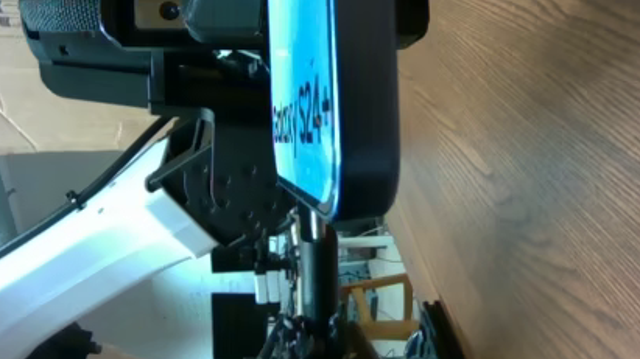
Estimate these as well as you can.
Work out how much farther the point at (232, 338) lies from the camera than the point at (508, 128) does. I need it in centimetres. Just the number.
239.8
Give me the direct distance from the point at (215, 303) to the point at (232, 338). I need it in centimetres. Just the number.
21.2
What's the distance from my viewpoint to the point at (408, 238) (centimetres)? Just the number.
68.9
